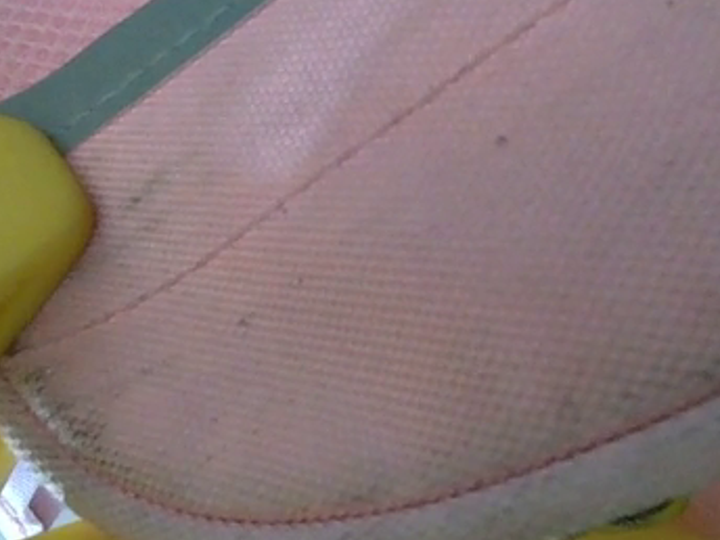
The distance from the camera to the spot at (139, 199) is 0.082 m.
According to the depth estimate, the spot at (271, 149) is 0.077 m from the camera.
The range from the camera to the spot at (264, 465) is 0.071 m.
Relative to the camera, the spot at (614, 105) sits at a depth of 0.066 m.
